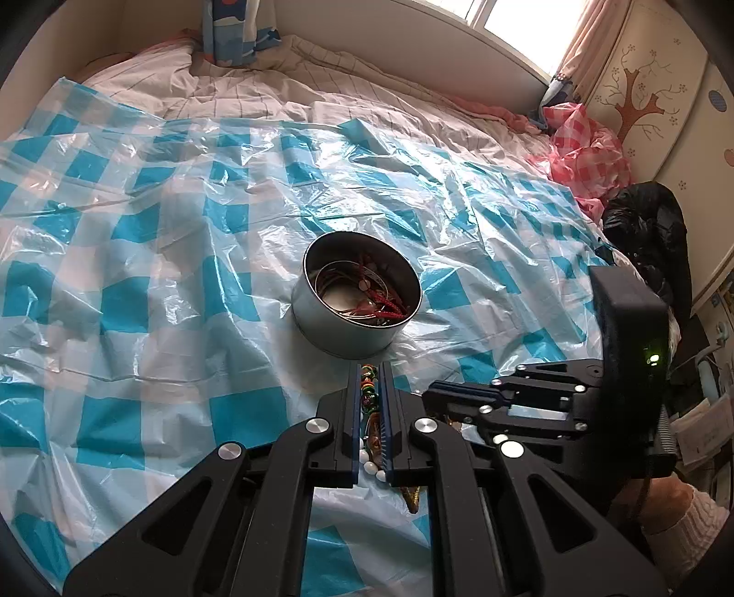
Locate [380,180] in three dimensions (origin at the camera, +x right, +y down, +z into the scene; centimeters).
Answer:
(2.6, -18.5, 41.5)

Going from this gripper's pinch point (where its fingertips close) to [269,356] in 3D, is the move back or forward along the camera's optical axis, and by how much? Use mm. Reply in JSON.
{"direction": "forward", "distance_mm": 45}

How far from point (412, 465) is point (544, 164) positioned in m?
1.180

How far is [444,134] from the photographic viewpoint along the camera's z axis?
694mm

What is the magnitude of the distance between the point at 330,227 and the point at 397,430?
260 mm

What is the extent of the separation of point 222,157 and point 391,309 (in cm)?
33.0

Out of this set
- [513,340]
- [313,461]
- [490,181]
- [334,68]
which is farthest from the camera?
[334,68]

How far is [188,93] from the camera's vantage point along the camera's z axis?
1.368ft

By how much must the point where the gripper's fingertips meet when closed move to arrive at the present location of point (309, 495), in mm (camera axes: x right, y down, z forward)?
(-14, 17, -70)

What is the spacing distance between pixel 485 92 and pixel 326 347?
135.7cm

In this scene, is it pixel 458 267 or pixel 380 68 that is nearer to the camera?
pixel 458 267

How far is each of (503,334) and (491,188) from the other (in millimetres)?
402

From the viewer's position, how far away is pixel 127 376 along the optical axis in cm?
13.9

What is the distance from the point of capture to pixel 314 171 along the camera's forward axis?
37.6 cm

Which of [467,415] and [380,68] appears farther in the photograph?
[380,68]

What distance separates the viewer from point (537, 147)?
921 mm

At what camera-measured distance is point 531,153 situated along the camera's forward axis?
2.961ft

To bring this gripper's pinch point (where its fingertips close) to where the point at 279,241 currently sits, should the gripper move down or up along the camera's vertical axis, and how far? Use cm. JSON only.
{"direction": "up", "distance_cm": 9.0}

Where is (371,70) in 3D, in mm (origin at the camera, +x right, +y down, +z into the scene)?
(24, -801, 757)

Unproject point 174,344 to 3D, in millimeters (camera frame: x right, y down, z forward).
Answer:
(-137, 33, 169)

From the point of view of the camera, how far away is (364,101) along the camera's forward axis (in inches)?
24.82

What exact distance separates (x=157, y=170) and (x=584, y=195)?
129.0 centimetres

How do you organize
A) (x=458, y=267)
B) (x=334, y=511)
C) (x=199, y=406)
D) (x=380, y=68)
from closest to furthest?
(x=334, y=511) → (x=199, y=406) → (x=458, y=267) → (x=380, y=68)

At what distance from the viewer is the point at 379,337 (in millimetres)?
202

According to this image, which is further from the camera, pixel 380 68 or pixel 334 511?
pixel 380 68

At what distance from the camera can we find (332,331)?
0.650 feet

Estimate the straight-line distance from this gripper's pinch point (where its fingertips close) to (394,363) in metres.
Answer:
0.106
